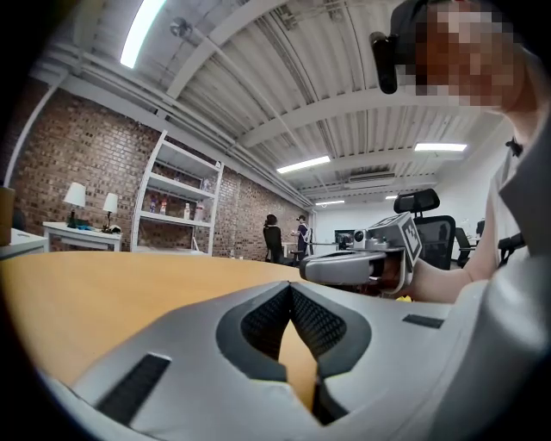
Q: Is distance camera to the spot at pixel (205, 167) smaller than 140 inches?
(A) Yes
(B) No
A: (A) Yes
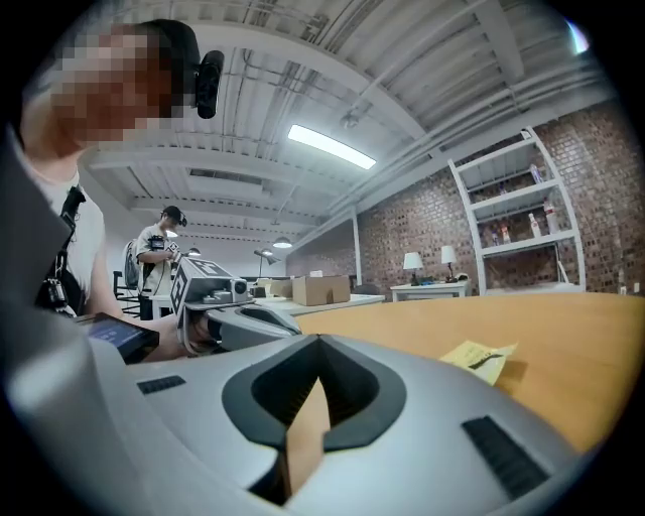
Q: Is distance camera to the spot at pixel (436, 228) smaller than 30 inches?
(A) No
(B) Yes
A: (A) No
